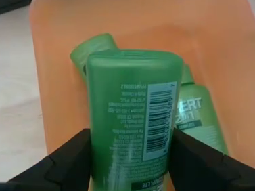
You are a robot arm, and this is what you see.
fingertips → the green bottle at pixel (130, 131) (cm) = 3.0
